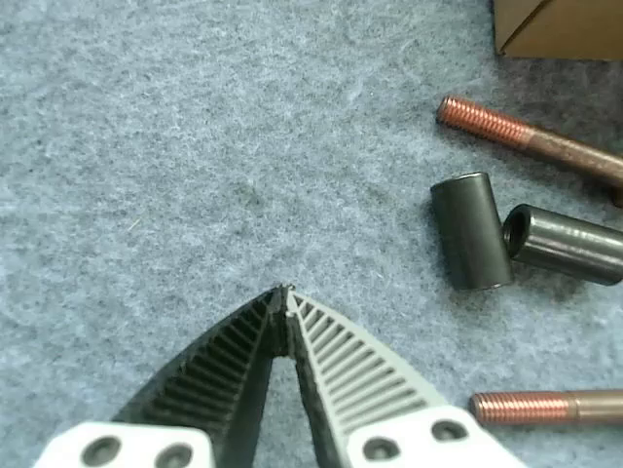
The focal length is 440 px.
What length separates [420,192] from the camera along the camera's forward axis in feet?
0.473

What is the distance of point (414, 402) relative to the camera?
0.083 metres

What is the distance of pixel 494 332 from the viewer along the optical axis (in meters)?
0.141

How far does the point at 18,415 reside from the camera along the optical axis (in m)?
0.130

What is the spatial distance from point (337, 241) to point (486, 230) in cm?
4.5

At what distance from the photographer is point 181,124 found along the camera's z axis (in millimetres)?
142

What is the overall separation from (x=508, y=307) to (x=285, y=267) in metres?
0.073

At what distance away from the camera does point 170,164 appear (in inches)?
5.54

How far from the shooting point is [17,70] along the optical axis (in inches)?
5.58

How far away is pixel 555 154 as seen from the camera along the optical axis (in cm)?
14.0

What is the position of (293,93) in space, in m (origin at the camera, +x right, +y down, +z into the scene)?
(-0.006, -0.046, 0.146)

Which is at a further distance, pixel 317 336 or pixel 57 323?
pixel 57 323

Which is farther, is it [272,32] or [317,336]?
[272,32]

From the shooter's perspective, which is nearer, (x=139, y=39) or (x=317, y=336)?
(x=317, y=336)

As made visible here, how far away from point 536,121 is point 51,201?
0.525 feet

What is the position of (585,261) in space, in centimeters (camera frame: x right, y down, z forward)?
(8.1, 0.8, 13.0)

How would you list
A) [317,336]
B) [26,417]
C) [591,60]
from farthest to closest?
[591,60]
[26,417]
[317,336]

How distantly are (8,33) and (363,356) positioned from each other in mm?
151

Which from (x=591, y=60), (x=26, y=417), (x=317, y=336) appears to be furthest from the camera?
(x=591, y=60)

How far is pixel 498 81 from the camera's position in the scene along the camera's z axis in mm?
150

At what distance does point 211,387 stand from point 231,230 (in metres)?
0.060

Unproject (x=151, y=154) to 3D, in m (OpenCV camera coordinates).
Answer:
(-0.051, -0.025, 0.141)

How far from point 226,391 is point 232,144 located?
3.20 inches
